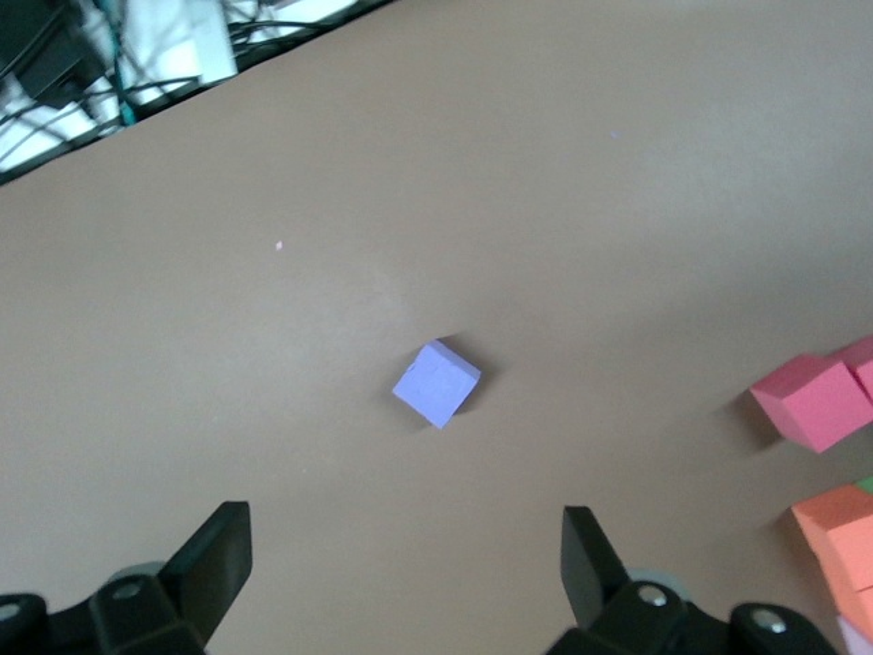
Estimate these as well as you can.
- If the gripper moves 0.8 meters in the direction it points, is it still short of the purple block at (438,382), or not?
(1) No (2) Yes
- 1
